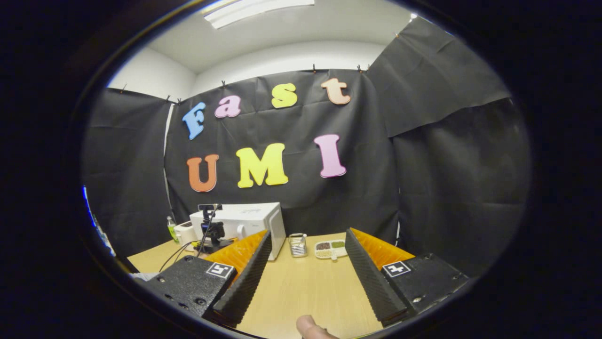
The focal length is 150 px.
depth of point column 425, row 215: 0.60 metres
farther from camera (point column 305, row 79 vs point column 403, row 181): point column 305, row 79
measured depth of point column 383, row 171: 0.90 metres
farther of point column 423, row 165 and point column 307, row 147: point column 307, row 147
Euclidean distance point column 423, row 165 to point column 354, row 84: 0.85 metres
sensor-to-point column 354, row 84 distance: 0.94 metres
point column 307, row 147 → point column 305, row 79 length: 0.66 metres
